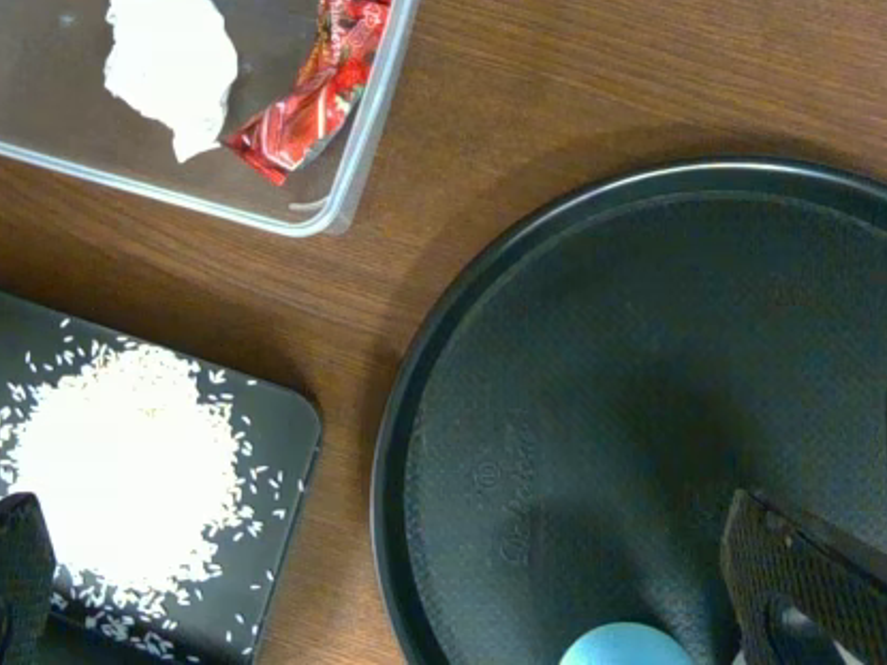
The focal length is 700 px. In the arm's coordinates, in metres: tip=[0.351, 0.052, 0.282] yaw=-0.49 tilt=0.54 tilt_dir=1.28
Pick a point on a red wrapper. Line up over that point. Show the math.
Red wrapper: pixel (289, 131)
Where the gripper would land: (453, 384)
Offset right in the image: about -0.089 m
Offset up in the image: about 0.135 m
Image right, in the arm's axes = (cos(yaw), sin(yaw)) = (cos(-0.49), sin(-0.49)) = (0.882, -0.471)
Image up, in the arm's axes = (-sin(yaw), cos(yaw)) = (0.471, 0.882)
Move = offset right * image right + offset up * image up = -0.089 * (0.882, -0.471) + 0.135 * (0.471, 0.882) = (-0.015, 0.161) m
New position = tip + move = (0.351, 0.052) + (-0.015, 0.161) = (0.336, 0.213) m
Length of the move = sqrt((-0.015)^2 + 0.161^2) = 0.162 m
Already lined up (within 0.02 m)? 0.162 >= 0.02, so no
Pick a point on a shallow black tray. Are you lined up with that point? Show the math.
Shallow black tray: pixel (674, 345)
Where the gripper would land: (453, 384)
Offset right in the image: about 0.118 m
Offset up in the image: about 0.023 m
Image right, in the arm's axes = (cos(yaw), sin(yaw)) = (cos(-0.49), sin(-0.49)) = (0.882, -0.471)
Image up, in the arm's axes = (-sin(yaw), cos(yaw)) = (0.471, 0.882)
Move = offset right * image right + offset up * image up = 0.118 * (0.882, -0.471) + 0.023 * (0.471, 0.882) = (0.115, -0.035) m
New position = tip + move = (0.351, 0.052) + (0.115, -0.035) = (0.466, 0.017) m
Length of the move = sqrt(0.115^2 + (-0.035)^2) = 0.120 m
Lined up (within 0.02 m)? 0.120 >= 0.02, so no
